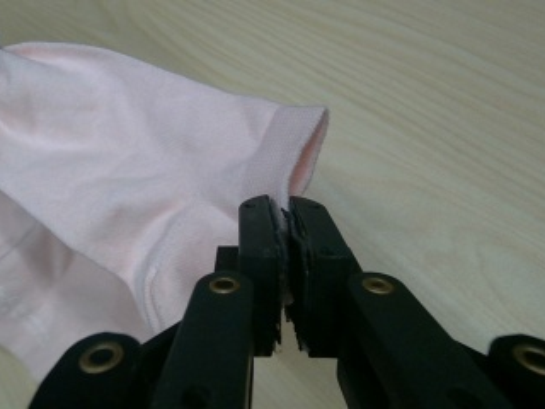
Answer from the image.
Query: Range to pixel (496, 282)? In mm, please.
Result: About 181 millimeters from the camera.
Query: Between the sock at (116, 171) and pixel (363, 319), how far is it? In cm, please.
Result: About 8.6 centimeters, straight-line.
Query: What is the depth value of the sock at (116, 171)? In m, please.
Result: 0.113 meters or so.
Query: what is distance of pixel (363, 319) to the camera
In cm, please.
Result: Approximately 6.5 centimeters.
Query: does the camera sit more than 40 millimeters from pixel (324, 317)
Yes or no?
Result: yes
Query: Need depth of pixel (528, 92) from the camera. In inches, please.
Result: Roughly 8.8 inches from the viewpoint.
